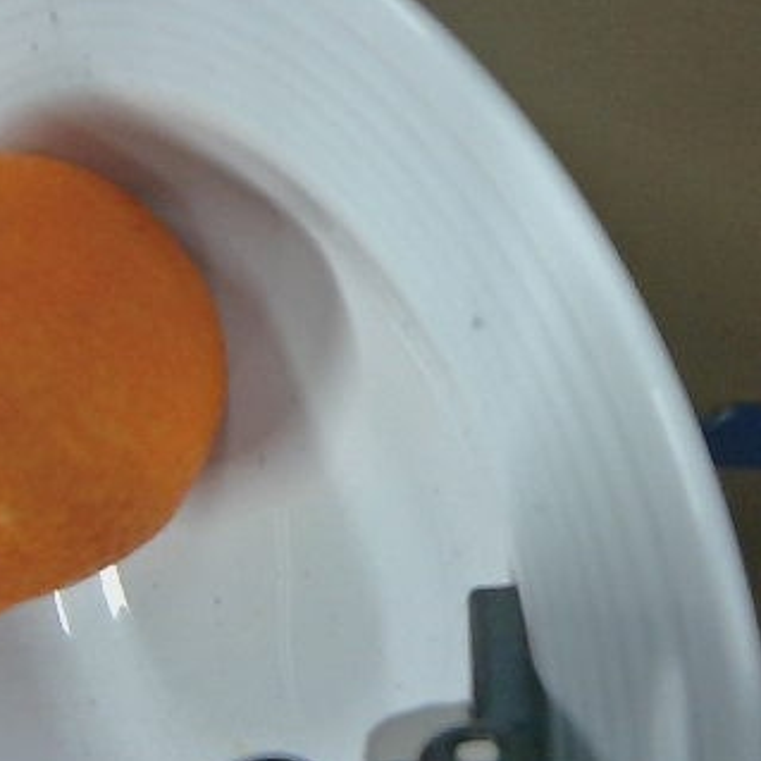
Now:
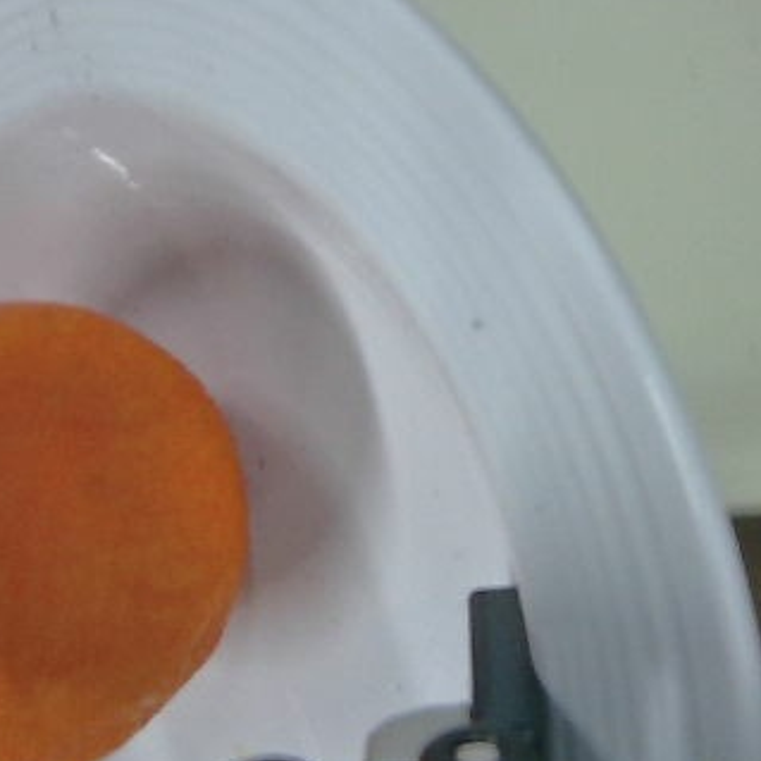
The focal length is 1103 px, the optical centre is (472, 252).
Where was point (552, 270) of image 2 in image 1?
moved
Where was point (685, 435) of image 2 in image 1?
moved
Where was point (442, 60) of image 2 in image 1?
moved
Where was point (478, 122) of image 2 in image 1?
moved
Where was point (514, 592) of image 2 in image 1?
moved
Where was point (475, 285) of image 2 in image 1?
moved
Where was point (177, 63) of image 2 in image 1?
moved
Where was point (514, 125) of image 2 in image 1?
moved
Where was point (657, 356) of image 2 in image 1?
moved
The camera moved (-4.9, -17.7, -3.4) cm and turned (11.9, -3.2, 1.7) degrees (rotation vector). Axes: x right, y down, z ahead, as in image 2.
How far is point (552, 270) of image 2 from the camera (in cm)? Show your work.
Same point in image 1: it moved, so can't triangulate
Depth ≈ 11.4 cm
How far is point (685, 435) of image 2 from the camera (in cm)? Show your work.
Same point in image 1: it moved, so can't triangulate
Depth ≈ 10.8 cm
